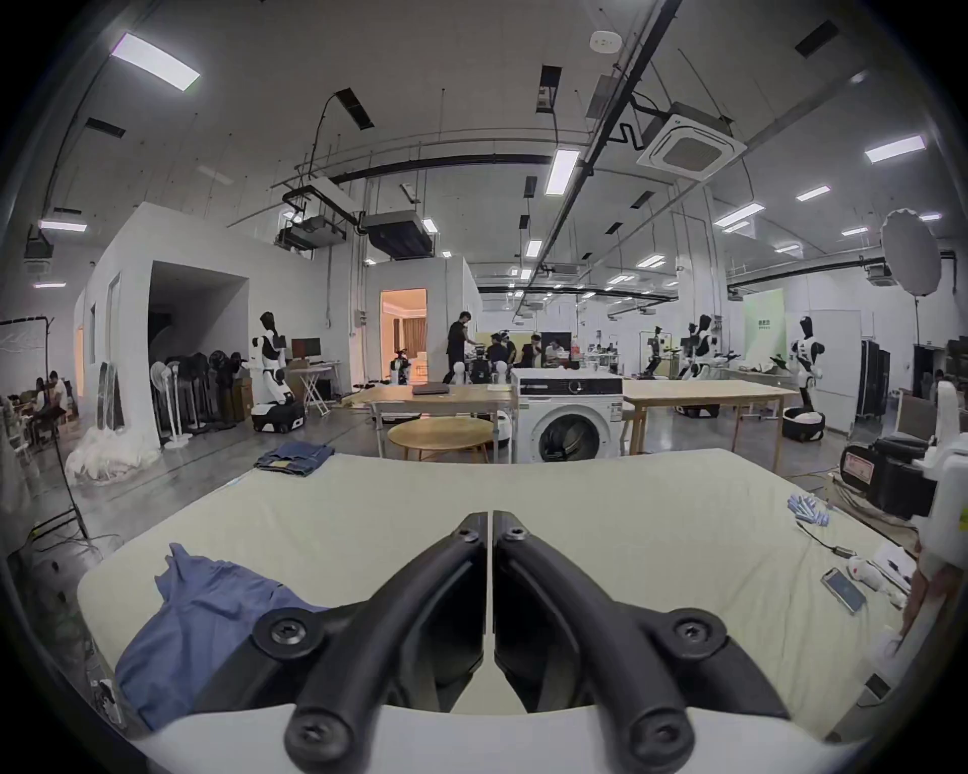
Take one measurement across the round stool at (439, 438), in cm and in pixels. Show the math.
Real size ~ 67.7 cm
Opposite edges: (387, 438), (492, 439)
Size in the image = sqrt((492 - 387)**2 + (439 - 438)**2) = 105 px
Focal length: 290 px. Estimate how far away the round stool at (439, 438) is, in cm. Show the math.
Depth = focal length * real size / size in the image = 290 * 67.7 / 105 = 187.0 cm
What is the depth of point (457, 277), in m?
6.110
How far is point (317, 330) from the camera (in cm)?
539.6
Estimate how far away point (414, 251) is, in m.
5.595
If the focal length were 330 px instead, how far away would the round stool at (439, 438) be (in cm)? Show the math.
Depth = focal length * real size / size in the image = 330 * 67.7 / 105 = 212.8 cm
